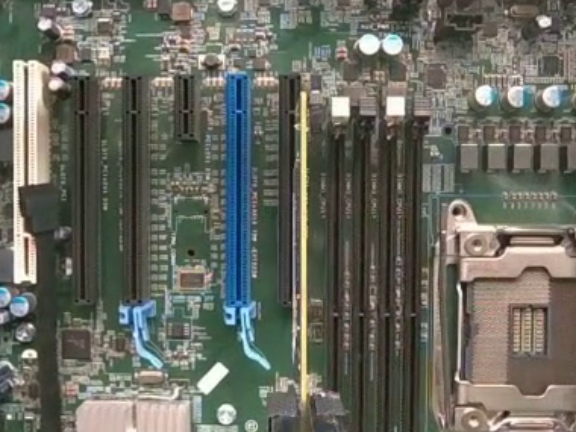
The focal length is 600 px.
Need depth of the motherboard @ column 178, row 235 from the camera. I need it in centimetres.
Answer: 24.0cm
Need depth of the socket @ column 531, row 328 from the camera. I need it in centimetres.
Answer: 24.1cm
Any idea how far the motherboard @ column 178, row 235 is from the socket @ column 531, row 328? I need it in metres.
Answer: 0.146m
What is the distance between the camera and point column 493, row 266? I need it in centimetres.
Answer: 23.6cm
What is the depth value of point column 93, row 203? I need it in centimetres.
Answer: 23.4cm
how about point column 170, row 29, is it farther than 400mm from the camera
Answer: No
